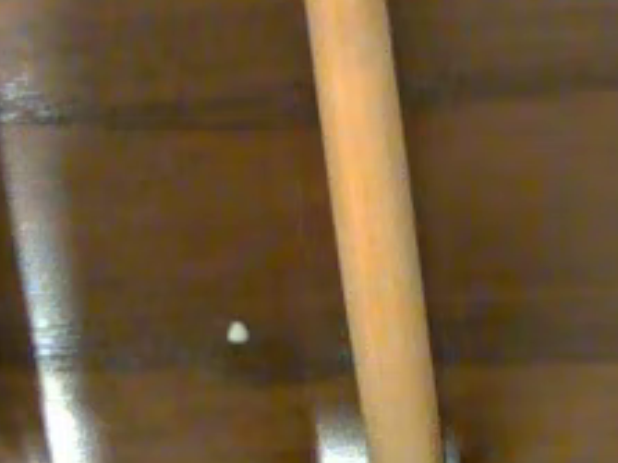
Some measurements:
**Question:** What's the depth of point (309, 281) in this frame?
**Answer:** About 9.0 cm

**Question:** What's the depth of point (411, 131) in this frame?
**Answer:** About 8.6 cm

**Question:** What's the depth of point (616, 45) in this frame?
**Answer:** About 8.4 cm

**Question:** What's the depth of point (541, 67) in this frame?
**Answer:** About 8.4 cm

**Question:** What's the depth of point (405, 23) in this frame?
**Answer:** About 8.3 cm

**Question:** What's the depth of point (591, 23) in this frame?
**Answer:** About 8.3 cm

